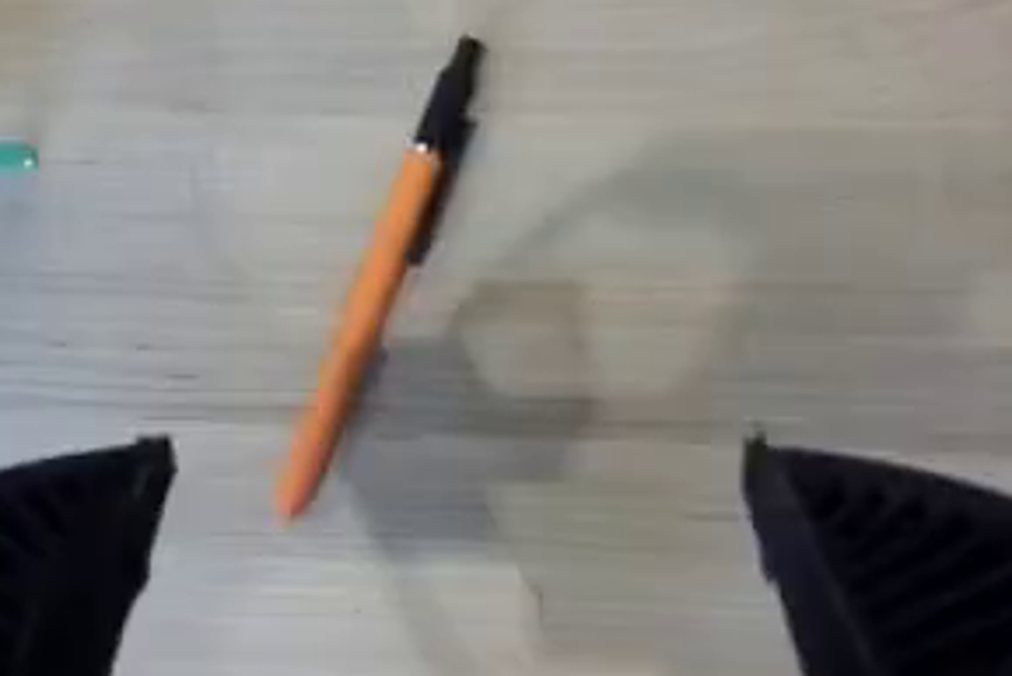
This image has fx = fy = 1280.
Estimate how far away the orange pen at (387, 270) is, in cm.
36.3
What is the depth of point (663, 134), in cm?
35.7
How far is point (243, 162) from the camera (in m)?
0.371
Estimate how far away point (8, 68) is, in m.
0.377
